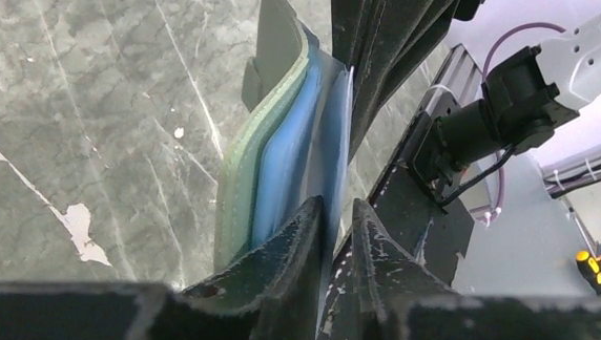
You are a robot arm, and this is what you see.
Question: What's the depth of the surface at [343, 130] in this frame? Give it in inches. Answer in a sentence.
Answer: The camera depth at the surface at [343, 130] is 5.5 inches.

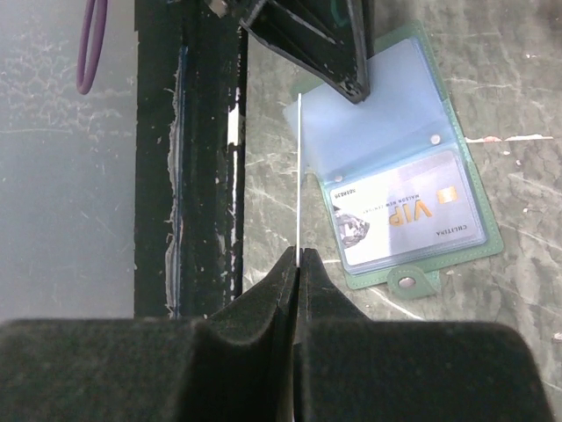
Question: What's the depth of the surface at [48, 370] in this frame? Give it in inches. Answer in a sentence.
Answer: The camera depth at the surface at [48, 370] is 1.3 inches.

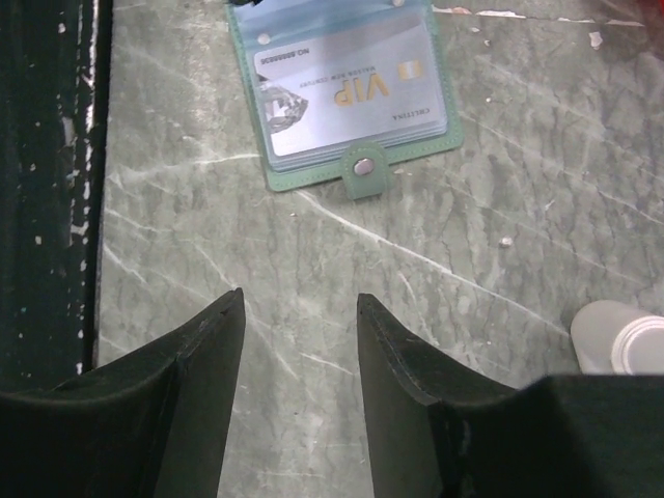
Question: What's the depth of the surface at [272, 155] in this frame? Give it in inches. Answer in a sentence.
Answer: The camera depth at the surface at [272, 155] is 9.1 inches.

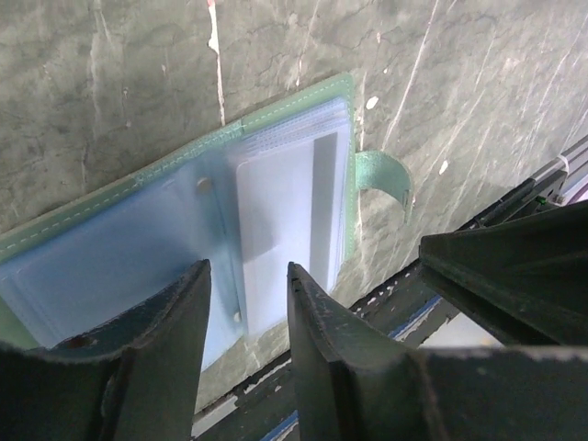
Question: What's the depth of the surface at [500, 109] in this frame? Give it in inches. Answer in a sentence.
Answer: The camera depth at the surface at [500, 109] is 11.8 inches.

